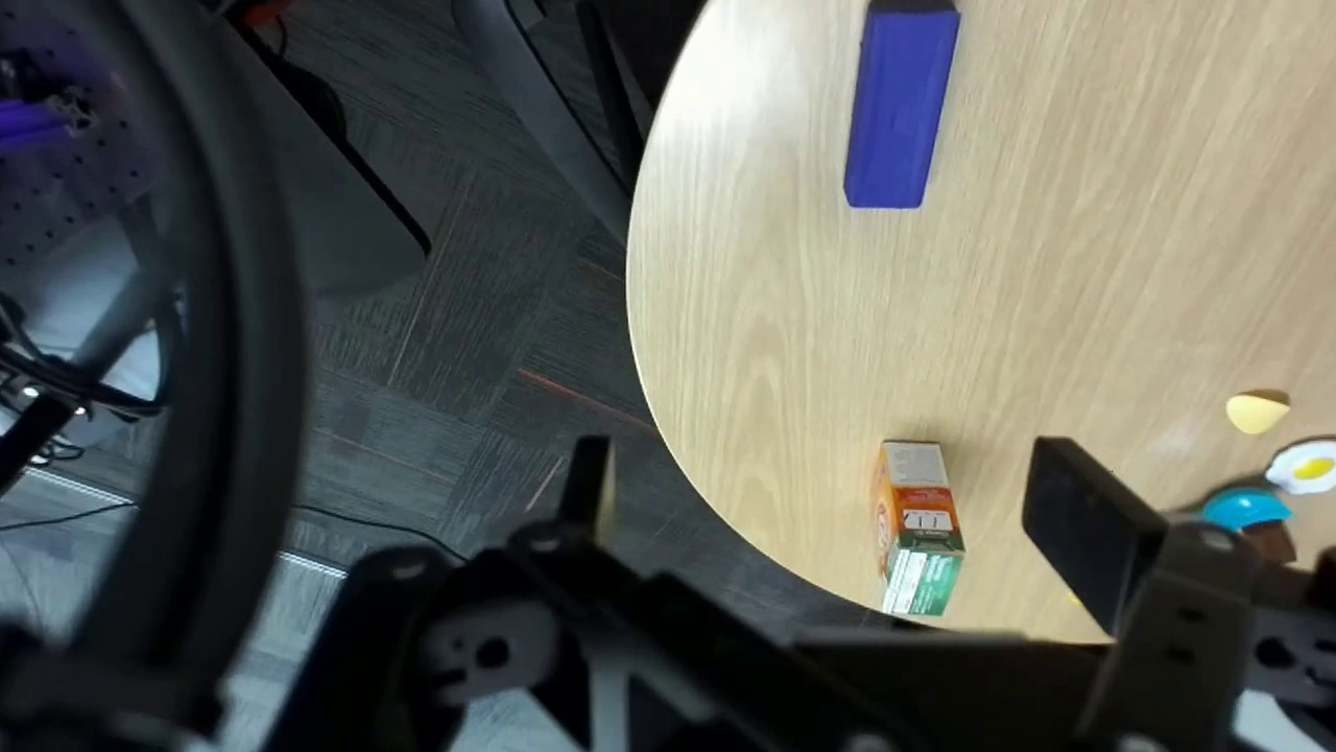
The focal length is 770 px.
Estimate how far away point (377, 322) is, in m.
1.581
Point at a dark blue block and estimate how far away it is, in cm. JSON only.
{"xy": [900, 116], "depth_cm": 47.9}
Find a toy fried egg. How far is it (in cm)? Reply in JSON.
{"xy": [1305, 468], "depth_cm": 67.3}
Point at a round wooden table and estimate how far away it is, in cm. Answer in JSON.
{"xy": [753, 313], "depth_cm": 60.7}
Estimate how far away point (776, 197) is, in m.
0.543
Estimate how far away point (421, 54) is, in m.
1.230
